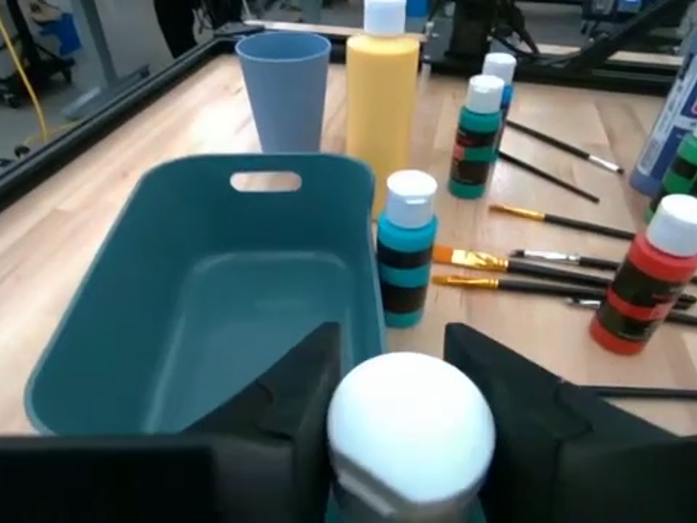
The horizontal direction the small teal-banded bottle located at column 408, row 224 must move in the image to reach the blue cup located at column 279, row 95 is left.
If the robot picked up the yellow bottle located at column 382, row 51, it would carry it to the white cap located at column 686, row 218 by moving it to the right in the frame.
In distance from the camera, the white cap located at column 686, row 218 compared with the blue cup is closer.
The answer for where the small teal-banded bottle located at column 408, row 224 is vertically in the image relative to the yellow bottle located at column 382, row 51 is down.
toward the small teal-banded bottle located at column 408, row 224, the camera-relative depth direction for the blue cup: closer
Toward the blue cup, the white cap located at column 686, row 218 must move in the image in this vertical direction: up.
